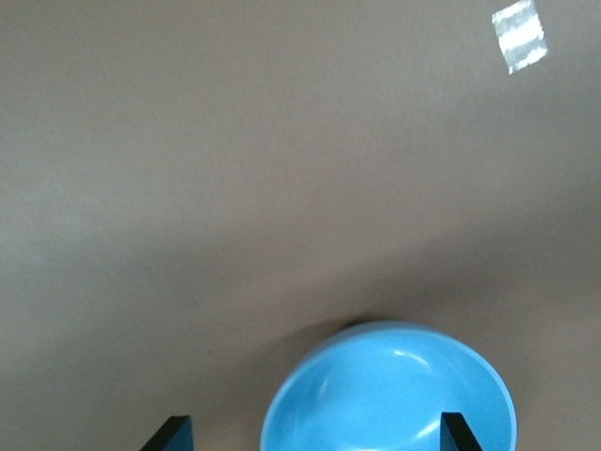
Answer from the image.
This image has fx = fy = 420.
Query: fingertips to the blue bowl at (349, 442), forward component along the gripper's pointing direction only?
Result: 9.4 cm.
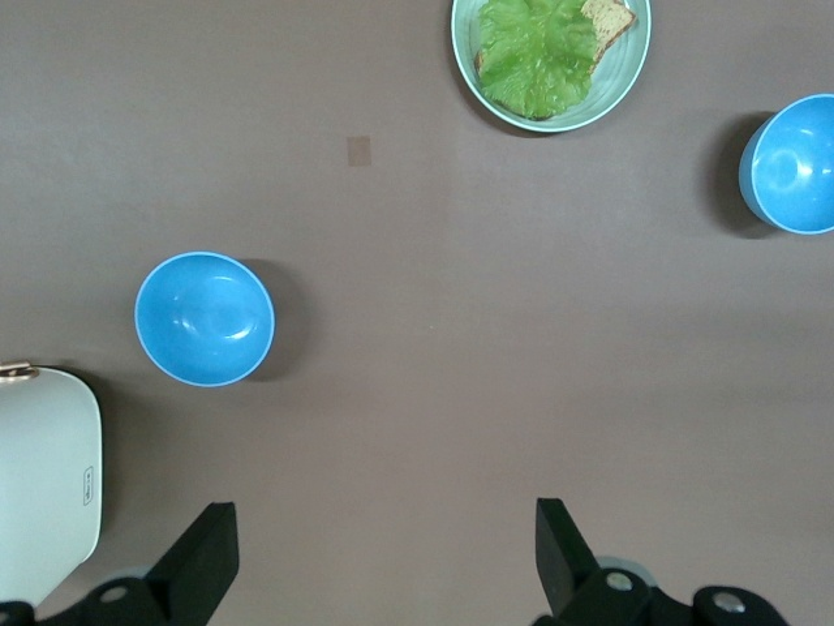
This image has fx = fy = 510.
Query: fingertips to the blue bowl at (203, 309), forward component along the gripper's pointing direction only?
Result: 37.5 cm.
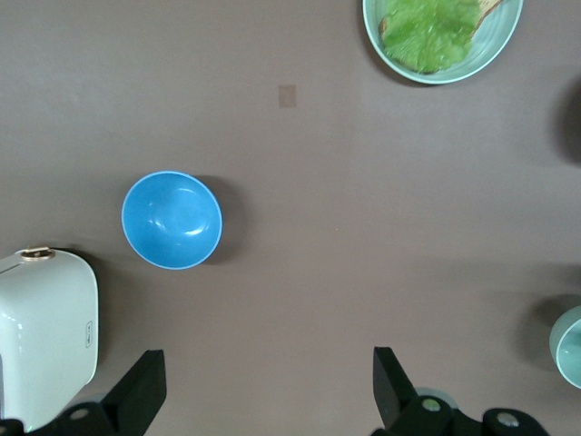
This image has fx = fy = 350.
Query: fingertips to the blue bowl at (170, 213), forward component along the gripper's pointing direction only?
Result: 35.2 cm.
